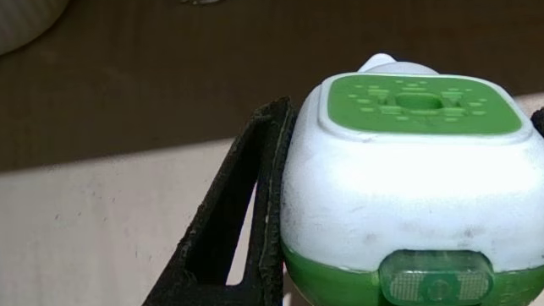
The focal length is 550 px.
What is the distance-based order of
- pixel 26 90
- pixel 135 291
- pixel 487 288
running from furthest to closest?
pixel 26 90 → pixel 135 291 → pixel 487 288

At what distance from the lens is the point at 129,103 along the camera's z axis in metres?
0.265

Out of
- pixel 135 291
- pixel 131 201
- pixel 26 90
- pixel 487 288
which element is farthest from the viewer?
pixel 26 90

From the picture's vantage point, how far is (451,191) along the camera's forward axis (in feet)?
0.246

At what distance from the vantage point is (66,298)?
8.50 inches

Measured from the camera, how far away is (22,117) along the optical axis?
266mm

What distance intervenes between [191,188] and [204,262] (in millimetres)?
156

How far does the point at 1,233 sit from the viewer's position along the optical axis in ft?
0.766

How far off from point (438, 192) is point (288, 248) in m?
0.024

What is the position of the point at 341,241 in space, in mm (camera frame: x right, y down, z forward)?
(10, 12, 77)

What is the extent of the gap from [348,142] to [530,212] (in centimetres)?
2.9

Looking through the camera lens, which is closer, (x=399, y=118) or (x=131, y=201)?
(x=399, y=118)

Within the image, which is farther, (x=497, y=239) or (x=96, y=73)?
(x=96, y=73)

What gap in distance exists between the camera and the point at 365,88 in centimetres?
9.4

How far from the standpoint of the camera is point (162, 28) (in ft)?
0.952

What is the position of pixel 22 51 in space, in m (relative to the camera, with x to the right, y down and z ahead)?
(-0.118, -0.049, 0.288)

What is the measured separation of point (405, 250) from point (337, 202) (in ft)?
0.039

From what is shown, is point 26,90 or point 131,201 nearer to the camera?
point 131,201

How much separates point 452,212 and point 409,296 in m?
0.013

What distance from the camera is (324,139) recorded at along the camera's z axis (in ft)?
0.273

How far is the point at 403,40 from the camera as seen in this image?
274 mm

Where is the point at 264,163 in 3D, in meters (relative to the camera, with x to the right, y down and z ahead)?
(-0.001, 0.002, 0.096)

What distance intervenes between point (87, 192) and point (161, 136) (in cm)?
3.7
